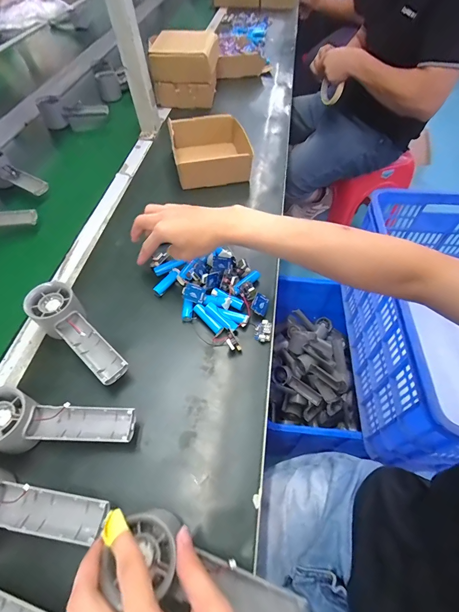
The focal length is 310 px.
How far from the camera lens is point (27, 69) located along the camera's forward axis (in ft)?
4.198

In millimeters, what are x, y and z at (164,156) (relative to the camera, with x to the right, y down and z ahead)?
(-139, -317, 658)

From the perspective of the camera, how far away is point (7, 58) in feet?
4.022

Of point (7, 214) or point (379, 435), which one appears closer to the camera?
point (7, 214)

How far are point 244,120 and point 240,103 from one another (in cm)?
5.3

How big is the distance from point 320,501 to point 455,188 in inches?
90.23

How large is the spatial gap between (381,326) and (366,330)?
0.078m

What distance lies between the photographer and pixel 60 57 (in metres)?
1.266

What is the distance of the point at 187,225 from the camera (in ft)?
1.275

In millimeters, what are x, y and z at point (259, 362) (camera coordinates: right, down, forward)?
(39, 74, 401)

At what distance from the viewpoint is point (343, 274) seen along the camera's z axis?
38.0 cm

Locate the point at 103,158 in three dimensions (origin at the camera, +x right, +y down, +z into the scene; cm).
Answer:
(-32.8, -38.4, 80.7)

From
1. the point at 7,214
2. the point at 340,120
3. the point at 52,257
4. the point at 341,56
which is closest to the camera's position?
the point at 7,214

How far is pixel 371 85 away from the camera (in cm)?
81.3

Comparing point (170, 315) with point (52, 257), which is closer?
point (170, 315)

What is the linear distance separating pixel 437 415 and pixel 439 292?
25.0 cm

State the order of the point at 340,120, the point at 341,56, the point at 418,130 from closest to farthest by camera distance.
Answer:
the point at 341,56 → the point at 418,130 → the point at 340,120

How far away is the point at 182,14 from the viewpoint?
1.445 m

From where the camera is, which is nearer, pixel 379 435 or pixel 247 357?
pixel 247 357

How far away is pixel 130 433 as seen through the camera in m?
0.326

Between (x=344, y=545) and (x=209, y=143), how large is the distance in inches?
29.05

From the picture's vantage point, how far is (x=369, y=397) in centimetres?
71.1

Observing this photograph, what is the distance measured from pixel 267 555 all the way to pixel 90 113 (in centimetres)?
93.3
